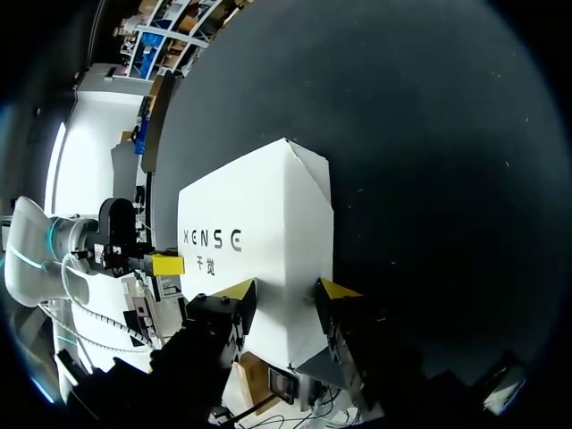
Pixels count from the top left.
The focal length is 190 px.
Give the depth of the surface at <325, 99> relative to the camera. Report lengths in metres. Estimated at 0.123 m.
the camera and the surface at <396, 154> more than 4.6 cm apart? Yes.
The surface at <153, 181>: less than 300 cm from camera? Yes.
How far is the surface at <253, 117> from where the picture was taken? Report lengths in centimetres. 18.1 cm from the camera.
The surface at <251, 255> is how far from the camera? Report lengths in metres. About 0.111 m from the camera.
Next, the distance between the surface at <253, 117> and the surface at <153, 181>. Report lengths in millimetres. About 1347 mm.
